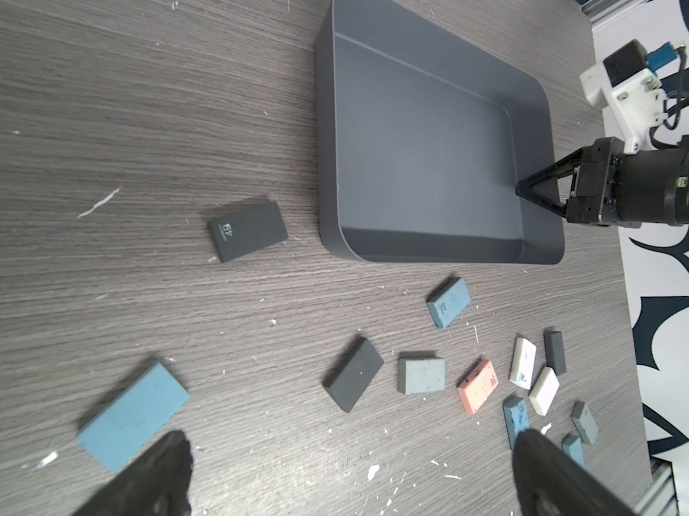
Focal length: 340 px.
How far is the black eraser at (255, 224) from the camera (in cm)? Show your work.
Physical size ≈ 4.7 cm
Endpoints: (212, 241), (281, 215)
Size in pixels = √((281 - 212)² + (241 - 215)²) = 74 px
Depth = focal length · physical size / size in pixels = 340 · 4.7 / 74 = 21.6 cm
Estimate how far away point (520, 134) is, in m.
0.386
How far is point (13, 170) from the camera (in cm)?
16.0
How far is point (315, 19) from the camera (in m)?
0.265
